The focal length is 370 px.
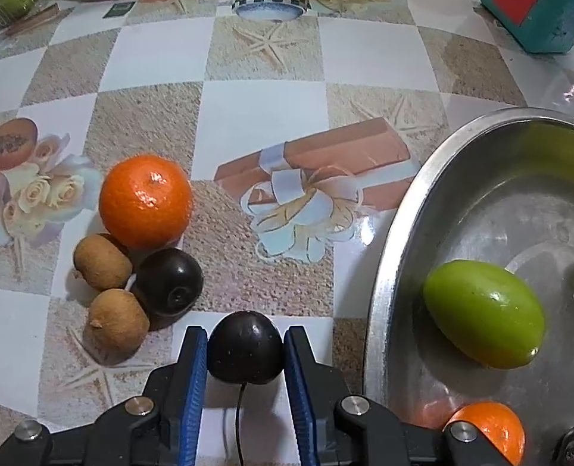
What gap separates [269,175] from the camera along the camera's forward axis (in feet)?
0.555

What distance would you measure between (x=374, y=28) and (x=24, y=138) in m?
0.235

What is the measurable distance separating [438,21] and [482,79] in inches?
2.30

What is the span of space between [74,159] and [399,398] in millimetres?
197

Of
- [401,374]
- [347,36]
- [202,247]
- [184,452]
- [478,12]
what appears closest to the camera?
[184,452]

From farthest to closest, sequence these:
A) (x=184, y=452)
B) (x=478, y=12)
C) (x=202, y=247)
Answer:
1. (x=478, y=12)
2. (x=202, y=247)
3. (x=184, y=452)

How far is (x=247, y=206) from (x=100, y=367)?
0.100 meters

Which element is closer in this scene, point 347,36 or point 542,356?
point 542,356

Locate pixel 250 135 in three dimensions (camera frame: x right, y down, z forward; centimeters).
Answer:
(-1.7, -4.9, 17.6)

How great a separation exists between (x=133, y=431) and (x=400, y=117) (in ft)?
0.596

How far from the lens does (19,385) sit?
13.2cm

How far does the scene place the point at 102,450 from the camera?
0.058m

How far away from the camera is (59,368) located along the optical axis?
0.450 feet

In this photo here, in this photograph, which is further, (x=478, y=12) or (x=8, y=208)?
(x=478, y=12)

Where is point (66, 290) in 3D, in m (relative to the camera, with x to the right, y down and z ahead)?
(-0.105, 0.027, 0.151)

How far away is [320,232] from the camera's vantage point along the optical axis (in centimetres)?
16.1

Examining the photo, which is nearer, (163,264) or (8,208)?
(163,264)

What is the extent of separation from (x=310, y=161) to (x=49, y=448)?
0.154m

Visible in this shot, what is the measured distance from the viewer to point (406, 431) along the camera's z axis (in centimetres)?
7.7

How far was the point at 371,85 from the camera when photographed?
0.188m

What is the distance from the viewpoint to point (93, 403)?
0.132m

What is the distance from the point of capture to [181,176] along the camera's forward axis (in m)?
0.147

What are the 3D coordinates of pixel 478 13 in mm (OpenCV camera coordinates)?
(158, -172, 223)
